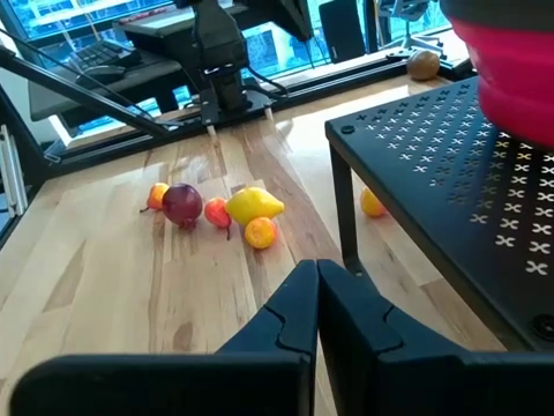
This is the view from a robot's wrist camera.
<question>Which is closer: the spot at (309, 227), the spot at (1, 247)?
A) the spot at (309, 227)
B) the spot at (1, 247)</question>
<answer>A</answer>
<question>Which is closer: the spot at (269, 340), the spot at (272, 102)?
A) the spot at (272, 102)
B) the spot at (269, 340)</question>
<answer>B</answer>
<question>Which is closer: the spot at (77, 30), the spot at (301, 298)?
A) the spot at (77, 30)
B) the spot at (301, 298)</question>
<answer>B</answer>
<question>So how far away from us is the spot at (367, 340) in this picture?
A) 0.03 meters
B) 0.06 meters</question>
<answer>B</answer>
